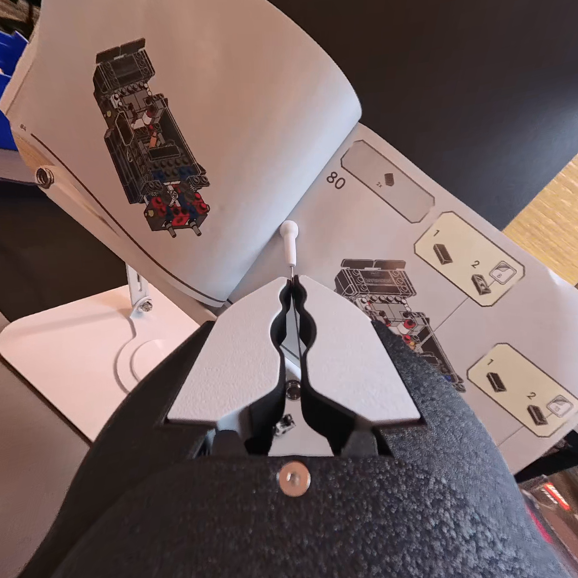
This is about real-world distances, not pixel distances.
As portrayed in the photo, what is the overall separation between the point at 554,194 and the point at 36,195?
0.531 meters

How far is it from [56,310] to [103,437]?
10.79 inches

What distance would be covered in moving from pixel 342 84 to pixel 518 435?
0.198m

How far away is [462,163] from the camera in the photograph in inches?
5.22

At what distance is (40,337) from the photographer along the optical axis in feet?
0.777

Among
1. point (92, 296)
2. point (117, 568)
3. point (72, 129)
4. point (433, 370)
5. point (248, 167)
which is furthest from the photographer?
point (92, 296)

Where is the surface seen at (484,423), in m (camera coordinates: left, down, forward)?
(-0.109, 0.075, 0.139)

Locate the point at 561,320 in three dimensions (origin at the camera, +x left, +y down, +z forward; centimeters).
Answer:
(-13.8, 1.6, 12.7)

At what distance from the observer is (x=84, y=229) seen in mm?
365

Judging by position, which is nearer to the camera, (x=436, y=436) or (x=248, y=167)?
(x=436, y=436)

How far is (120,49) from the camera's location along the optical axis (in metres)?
0.137

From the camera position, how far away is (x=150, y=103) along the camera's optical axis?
5.23 inches

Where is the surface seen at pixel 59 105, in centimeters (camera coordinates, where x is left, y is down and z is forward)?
(12.8, -10.2, 15.3)

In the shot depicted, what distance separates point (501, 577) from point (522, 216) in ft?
0.503

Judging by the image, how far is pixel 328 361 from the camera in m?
0.078

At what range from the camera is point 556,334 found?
128mm

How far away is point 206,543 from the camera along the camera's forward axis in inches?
1.62

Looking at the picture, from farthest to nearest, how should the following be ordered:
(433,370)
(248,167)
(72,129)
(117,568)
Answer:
(72,129) → (248,167) → (433,370) → (117,568)

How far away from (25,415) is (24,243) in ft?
0.670

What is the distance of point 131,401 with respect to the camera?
6.8 centimetres

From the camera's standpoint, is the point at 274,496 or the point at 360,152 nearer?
the point at 274,496

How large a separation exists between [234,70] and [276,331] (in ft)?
0.388
